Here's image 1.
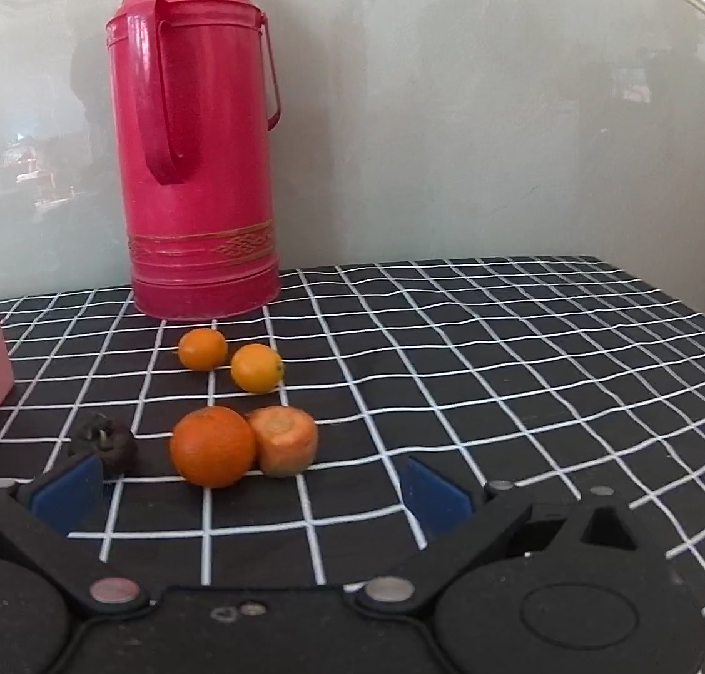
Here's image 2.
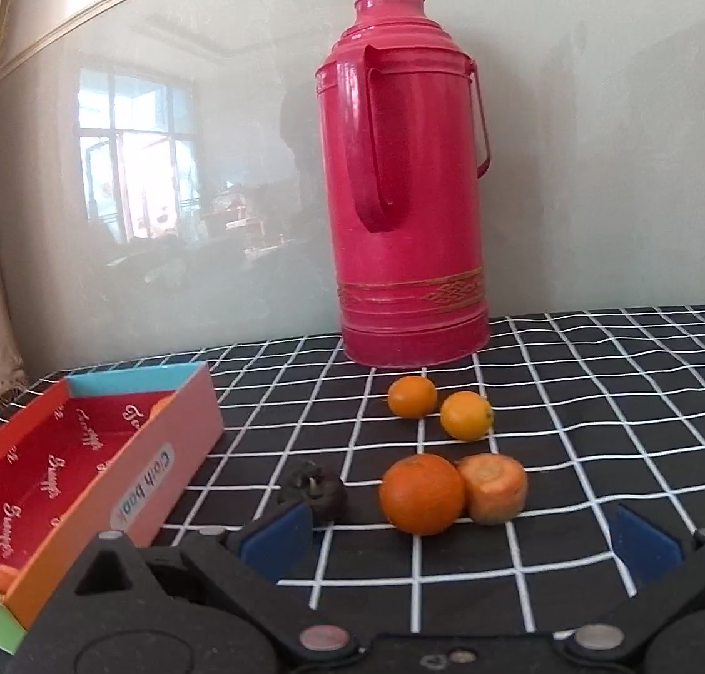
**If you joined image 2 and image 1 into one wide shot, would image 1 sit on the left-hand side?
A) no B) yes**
A

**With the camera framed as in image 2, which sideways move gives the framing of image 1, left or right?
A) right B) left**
A

